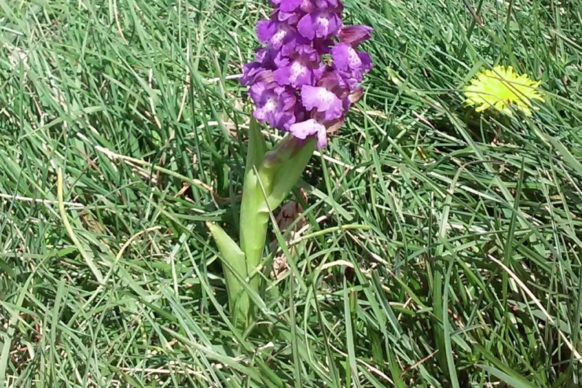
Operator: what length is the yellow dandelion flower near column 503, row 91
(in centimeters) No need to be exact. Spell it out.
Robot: Three centimetres.
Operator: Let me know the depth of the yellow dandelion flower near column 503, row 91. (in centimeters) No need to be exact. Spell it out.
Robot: Forty-seven centimetres.
